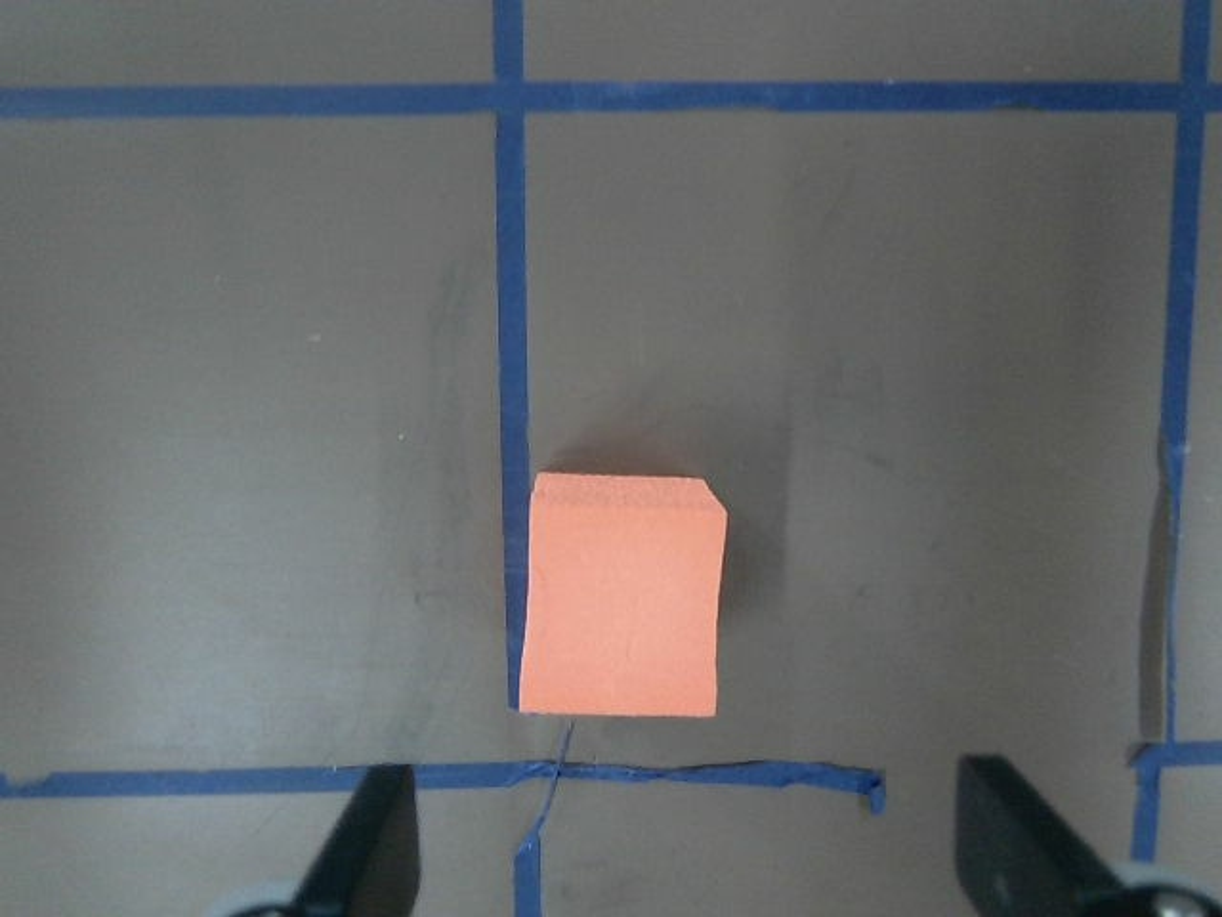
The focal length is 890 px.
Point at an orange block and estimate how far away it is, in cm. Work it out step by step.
Location: (625, 549)
Edge pixels: (529, 590), (716, 601)
Size in the image = sqrt((716 - 529)**2 + (601 - 590)**2) = 187 px
Physical size ~ 5.5 cm
Distance from the camera = focal length * physical size / size in the image = 890 * 5.5 / 187 = 26.2 cm
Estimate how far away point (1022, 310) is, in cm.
30.9
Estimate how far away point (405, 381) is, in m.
0.307
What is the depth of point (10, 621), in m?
0.314
